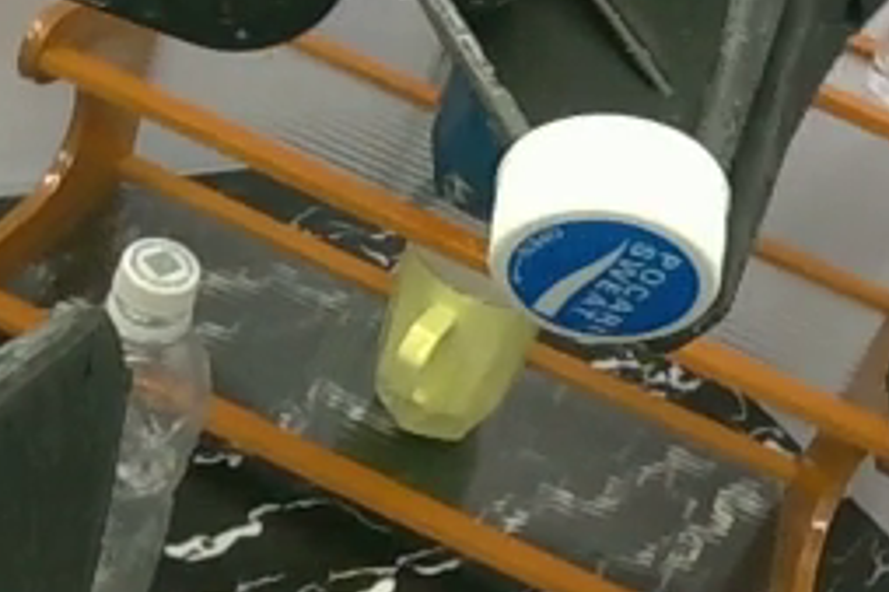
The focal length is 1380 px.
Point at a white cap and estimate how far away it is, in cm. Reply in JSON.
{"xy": [610, 211], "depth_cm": 16.3}
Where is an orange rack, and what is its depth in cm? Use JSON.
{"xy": [82, 50], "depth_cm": 72.8}
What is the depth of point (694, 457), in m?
0.857
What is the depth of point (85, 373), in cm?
13.7
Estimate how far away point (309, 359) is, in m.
0.815
